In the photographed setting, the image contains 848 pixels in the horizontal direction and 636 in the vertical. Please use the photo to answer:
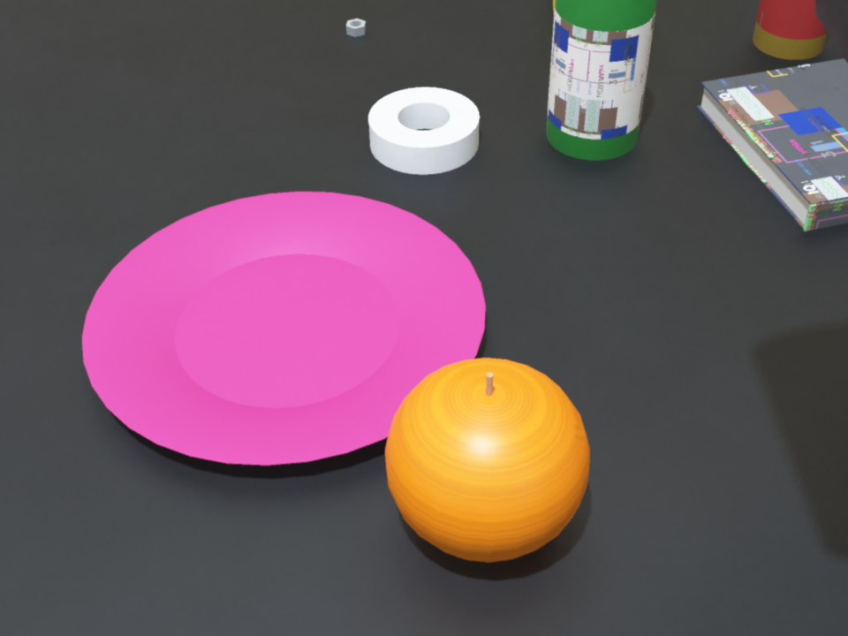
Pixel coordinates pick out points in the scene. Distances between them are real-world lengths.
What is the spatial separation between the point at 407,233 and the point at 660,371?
15.4cm

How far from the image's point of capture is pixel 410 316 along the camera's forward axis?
539 millimetres

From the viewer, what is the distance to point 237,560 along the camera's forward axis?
0.44 metres

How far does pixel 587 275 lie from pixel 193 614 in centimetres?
26.8

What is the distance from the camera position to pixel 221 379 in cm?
51.3

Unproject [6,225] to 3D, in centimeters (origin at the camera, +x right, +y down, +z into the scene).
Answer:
(-23.6, -5.2, 61.0)

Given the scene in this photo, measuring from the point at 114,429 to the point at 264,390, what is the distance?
70mm

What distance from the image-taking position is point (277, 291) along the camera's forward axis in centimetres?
55.9

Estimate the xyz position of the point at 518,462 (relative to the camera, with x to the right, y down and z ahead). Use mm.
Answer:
(35, 53, 393)

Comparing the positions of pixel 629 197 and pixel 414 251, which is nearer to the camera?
pixel 414 251

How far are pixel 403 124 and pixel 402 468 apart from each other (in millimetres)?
312

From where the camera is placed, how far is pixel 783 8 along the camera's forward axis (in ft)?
2.33

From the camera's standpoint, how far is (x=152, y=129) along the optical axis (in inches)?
26.79

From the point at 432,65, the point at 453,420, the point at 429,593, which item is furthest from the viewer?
the point at 432,65

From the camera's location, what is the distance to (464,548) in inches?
16.00

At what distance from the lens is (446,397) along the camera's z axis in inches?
16.04
